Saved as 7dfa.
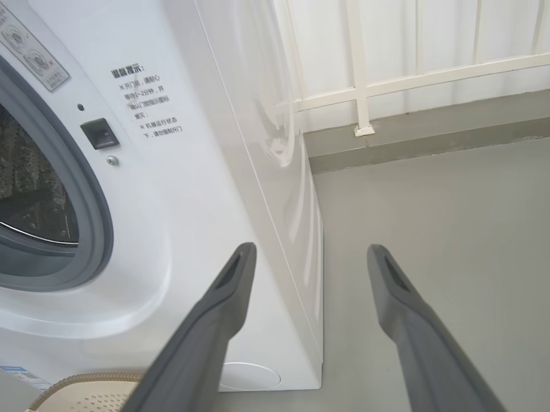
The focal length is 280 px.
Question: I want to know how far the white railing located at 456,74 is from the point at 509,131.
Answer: 246 millimetres

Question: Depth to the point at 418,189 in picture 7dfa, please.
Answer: 760 millimetres

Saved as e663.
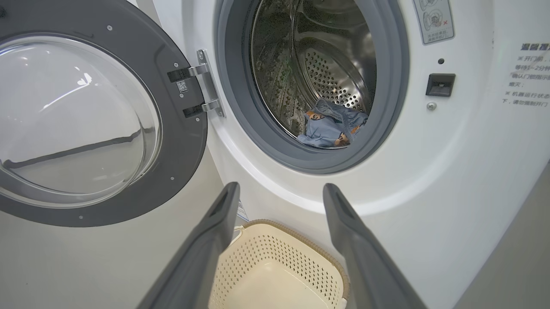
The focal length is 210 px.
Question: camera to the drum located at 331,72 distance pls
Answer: 581 millimetres

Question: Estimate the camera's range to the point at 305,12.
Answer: 524 millimetres

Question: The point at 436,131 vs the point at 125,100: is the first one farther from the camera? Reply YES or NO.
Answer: NO

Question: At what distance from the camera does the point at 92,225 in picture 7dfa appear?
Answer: 279 millimetres

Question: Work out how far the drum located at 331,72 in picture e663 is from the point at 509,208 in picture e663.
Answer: 484 millimetres

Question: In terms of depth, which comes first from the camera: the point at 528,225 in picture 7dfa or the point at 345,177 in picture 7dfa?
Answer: the point at 528,225 in picture 7dfa

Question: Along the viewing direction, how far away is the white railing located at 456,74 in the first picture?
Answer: 806 millimetres

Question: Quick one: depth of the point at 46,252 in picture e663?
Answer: 599 millimetres

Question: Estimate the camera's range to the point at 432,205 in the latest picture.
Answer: 237 millimetres

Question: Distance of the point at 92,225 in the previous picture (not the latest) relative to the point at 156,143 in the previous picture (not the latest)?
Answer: 134 millimetres

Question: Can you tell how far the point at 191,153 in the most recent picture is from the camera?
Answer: 463 millimetres

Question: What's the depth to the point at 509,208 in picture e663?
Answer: 188 millimetres

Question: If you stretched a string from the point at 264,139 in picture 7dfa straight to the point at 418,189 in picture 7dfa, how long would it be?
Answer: 618 millimetres

